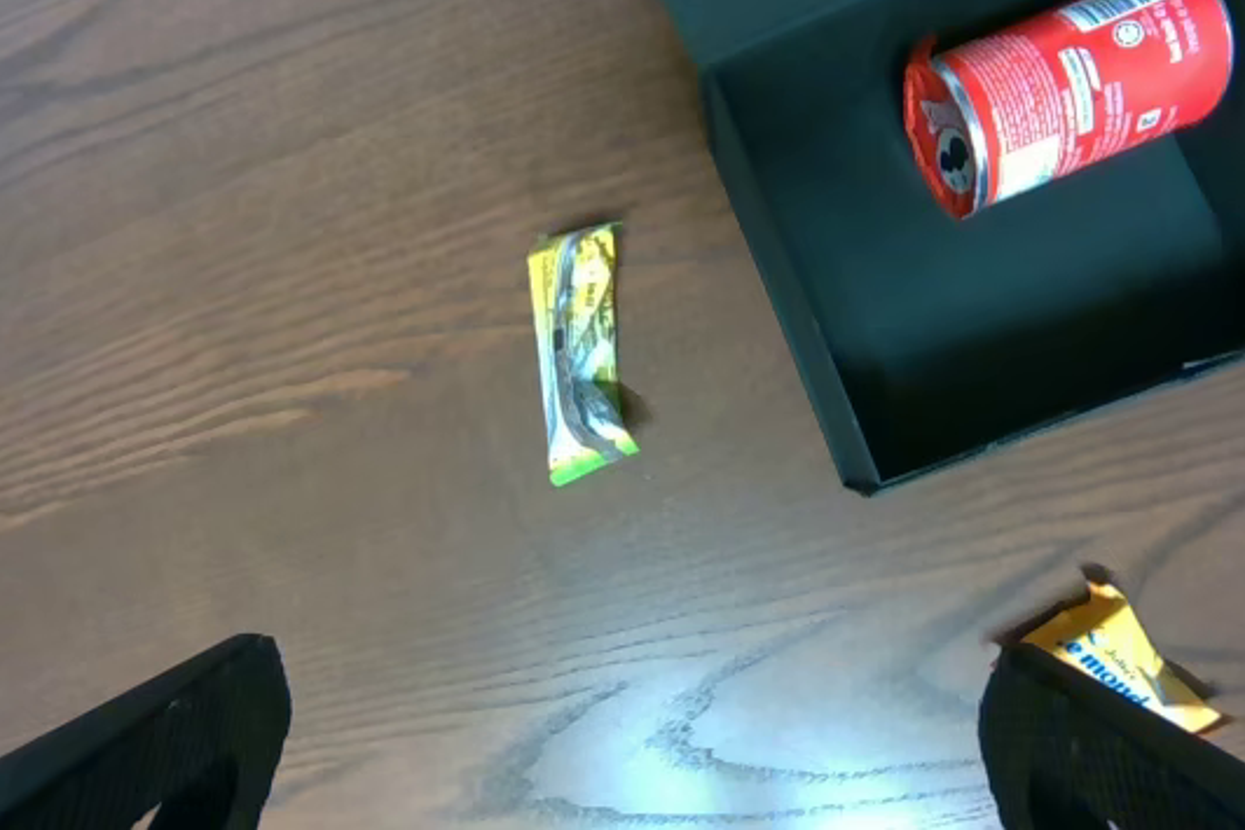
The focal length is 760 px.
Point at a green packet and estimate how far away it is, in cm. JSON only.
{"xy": [572, 258], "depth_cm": 35.5}
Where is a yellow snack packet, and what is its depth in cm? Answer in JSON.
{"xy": [1094, 634], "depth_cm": 31.7}
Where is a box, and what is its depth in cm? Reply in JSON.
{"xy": [979, 326], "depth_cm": 35.1}
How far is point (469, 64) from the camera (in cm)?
40.6
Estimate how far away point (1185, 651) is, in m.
0.330
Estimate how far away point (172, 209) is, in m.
0.431
